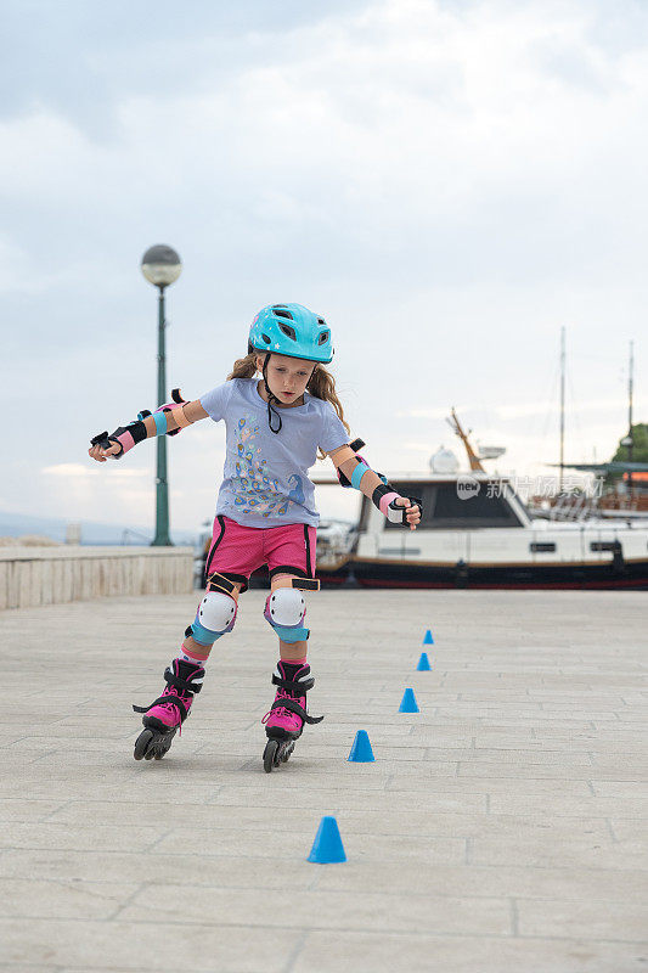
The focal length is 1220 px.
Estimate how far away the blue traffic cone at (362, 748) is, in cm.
502.3
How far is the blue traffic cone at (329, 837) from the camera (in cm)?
336.3
